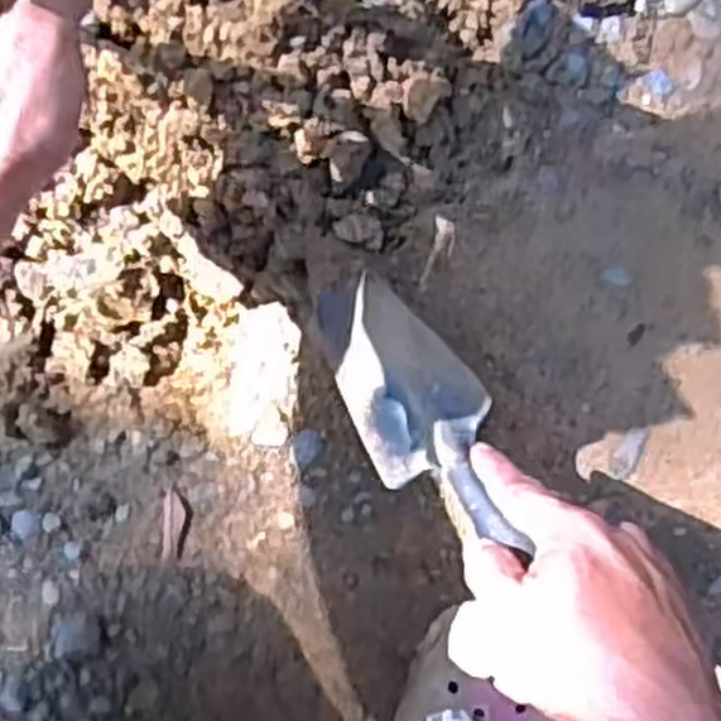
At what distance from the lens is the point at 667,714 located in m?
0.36

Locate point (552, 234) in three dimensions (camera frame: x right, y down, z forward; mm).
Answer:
(109, -72, 565)

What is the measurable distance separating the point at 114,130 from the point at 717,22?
33.8 cm

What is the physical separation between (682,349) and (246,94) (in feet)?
0.92

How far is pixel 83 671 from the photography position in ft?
1.96

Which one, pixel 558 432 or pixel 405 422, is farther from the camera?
pixel 558 432

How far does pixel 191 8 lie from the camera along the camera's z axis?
536 millimetres

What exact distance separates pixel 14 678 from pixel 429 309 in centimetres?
32.2

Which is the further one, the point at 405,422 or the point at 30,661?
the point at 30,661

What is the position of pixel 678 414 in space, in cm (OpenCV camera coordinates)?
(18.2, 3.1, 56.4)

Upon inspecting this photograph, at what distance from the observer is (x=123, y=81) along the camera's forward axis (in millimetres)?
539

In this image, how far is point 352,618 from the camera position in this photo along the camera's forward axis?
0.59 m

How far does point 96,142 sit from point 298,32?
12.8cm

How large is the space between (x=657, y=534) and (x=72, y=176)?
1.271ft

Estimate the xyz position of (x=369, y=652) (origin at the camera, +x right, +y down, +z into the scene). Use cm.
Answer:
(0.6, 16.8, 58.5)

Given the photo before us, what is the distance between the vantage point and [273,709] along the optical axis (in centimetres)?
59.3

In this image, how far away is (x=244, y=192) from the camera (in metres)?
0.57

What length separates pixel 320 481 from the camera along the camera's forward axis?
584 mm

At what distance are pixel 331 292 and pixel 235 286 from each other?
7.1 centimetres

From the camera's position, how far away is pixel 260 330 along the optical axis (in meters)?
0.60

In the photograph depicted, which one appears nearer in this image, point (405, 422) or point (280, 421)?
point (405, 422)
